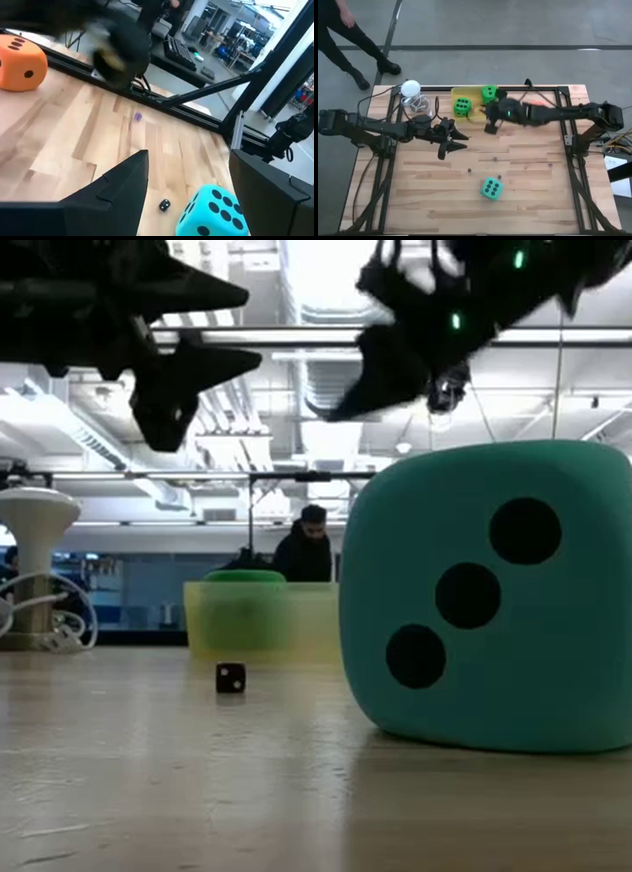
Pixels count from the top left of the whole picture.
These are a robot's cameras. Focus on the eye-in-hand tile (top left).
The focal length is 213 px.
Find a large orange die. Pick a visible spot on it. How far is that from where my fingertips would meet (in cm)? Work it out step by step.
Where the fingertips would meet: pixel (191, 157), depth ≈ 11.0 cm
Large orange die: pixel (14, 62), depth ≈ 36.9 cm
Ahead = object depth - fingertip depth = 36.9 - 11.0 = 25.9 cm
Right of the fingertips ≈ -28.8 cm
Down from the fingertips ≈ -12.0 cm
Distance = √(ahead² + right² + down²) = √(25.9² + (-28.8)² + (-12.0)²) = 40.5 cm
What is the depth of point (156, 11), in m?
0.495
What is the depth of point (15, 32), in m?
0.569
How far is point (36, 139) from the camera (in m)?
0.341
